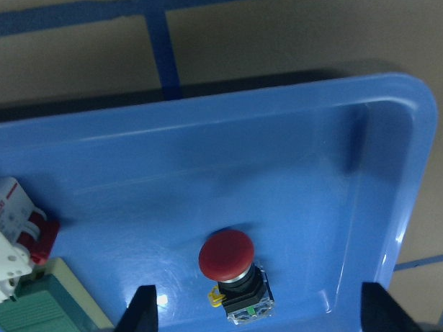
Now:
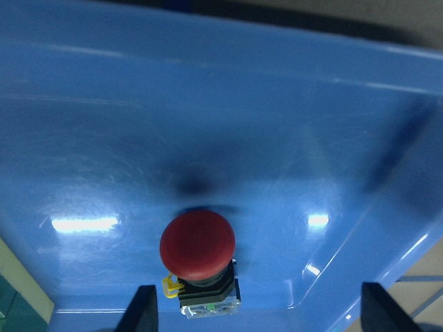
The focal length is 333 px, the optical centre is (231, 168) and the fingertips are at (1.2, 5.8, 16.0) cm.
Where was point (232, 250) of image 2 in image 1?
[252, 252]
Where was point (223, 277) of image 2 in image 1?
[253, 280]
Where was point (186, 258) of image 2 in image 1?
[218, 265]
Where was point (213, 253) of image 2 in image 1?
[238, 257]
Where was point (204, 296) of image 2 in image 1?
[242, 300]
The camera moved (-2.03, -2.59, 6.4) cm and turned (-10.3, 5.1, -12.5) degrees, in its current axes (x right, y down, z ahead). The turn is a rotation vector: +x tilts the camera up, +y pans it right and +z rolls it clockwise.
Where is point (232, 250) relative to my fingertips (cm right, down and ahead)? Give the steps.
Match in image 1: (252, 252)
Lens distortion: small
Without the rotation = (252, 252) rotated by (10.3, -5.1, 12.5) degrees = (211, 190)
Shift in y = 190 − 250 = -60 px
Pixels from centre = 190 − 168 = 22 px
Depth = (focal length × move down − pixels from centre × move ahead) ÷ shift = (333 × (-2.59) − 22 × 6.4) ÷ (-60) = (-862.47 − 140.8) ÷ (-60) = -1003.27 ÷ (-60) = 16.7 cm
Right of the camera = (x − centre x) × depth ÷ focal length = (232 − 231) × 16.7 ÷ 333 = 0.1 cm
Down from the camera = (y − centre y) × depth ÷ focal length = (250 − 168) × 16.7 ÷ 333 = 4.1 cm
From the fingertips = (right, down, depth) − fingertips = (0.1, 4.1, 16.7) − (1.2, 5.8, 16.0) = (-1.1, -1.7, 0.7) cm
Between the fingers? maybe
